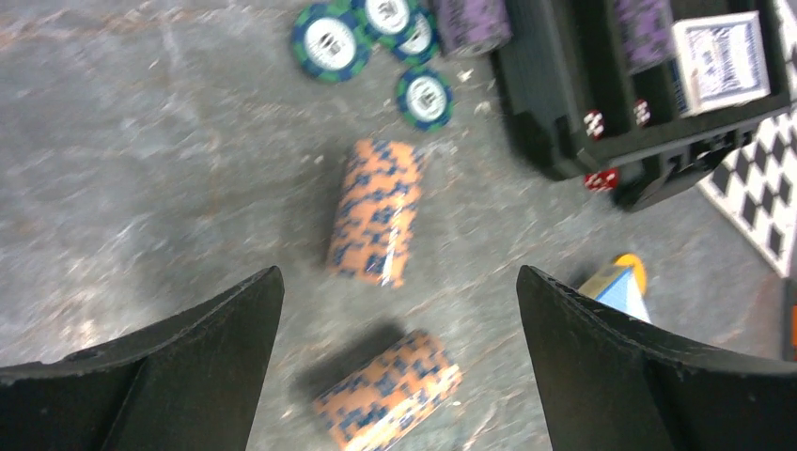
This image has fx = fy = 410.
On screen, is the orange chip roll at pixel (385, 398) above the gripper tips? No.
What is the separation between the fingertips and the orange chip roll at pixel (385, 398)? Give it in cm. Approx. 7.6 cm.
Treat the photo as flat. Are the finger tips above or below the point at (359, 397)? Above.
